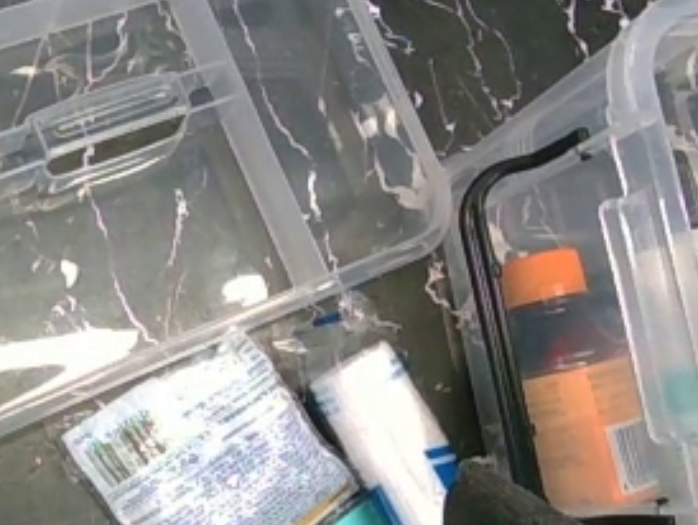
- What distance separates the surface at column 444, row 291 from the camera, in centimetres? Leave out the unit.
= 37.5
- Need the closer of the surface at column 212, row 470 and the surface at column 365, row 77 to the camera.
= surface at column 212, row 470
- Depth comparison between the surface at column 419, row 228 and the surface at column 179, row 488: which is farther?
= surface at column 419, row 228
